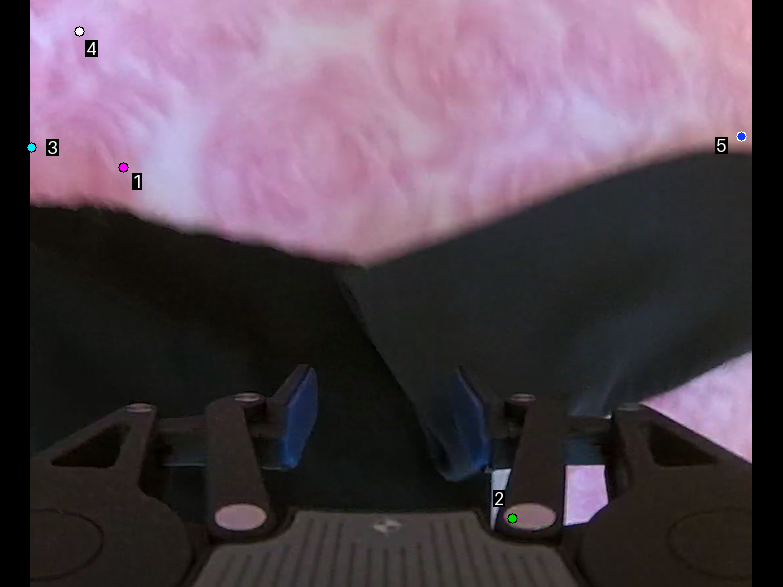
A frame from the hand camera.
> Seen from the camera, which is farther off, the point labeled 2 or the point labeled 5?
point labeled 5
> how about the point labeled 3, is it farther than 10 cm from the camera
Yes
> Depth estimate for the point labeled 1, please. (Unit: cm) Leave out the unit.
27.8
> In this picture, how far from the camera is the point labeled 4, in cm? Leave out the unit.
30.2
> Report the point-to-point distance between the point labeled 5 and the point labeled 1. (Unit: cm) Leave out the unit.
43.8
